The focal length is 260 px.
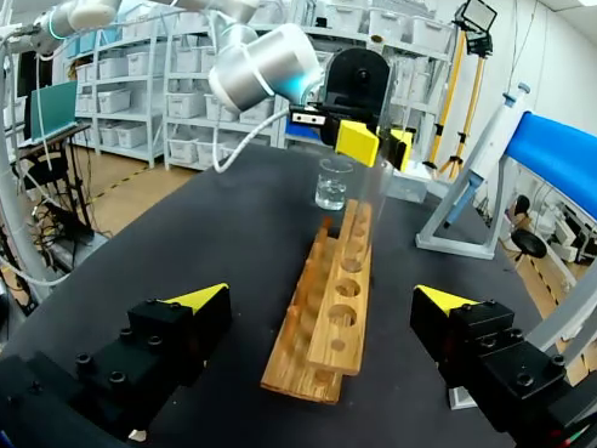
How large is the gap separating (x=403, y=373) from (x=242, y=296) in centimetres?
19.9

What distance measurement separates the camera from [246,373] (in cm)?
21.0

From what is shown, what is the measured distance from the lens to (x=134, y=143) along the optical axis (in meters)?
2.449

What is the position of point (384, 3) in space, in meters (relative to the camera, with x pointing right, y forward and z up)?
(0.710, 1.534, 1.936)

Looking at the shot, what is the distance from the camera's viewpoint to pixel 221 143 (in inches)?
82.12

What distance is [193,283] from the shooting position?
11.67 inches

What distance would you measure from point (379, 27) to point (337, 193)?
1.647 metres

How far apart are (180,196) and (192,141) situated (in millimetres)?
1884

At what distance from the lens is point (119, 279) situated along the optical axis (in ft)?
0.893

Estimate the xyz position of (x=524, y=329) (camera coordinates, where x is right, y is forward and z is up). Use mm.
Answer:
(315, 235, -166)

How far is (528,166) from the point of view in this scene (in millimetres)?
193

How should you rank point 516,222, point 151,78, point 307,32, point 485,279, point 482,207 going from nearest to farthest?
point 485,279, point 307,32, point 516,222, point 151,78, point 482,207

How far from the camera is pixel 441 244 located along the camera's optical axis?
1.301ft

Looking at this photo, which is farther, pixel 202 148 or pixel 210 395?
pixel 202 148

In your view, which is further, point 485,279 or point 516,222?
point 516,222

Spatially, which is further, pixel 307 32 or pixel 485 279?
pixel 307 32

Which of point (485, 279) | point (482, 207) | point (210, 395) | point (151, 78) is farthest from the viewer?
point (482, 207)

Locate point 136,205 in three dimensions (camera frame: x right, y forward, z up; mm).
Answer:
(-1311, 1765, 112)

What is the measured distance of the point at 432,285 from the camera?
325 mm

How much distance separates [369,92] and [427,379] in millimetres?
310

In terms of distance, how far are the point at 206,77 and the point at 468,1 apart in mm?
2037

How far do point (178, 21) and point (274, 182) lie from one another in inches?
86.74

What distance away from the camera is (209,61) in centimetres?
171.2
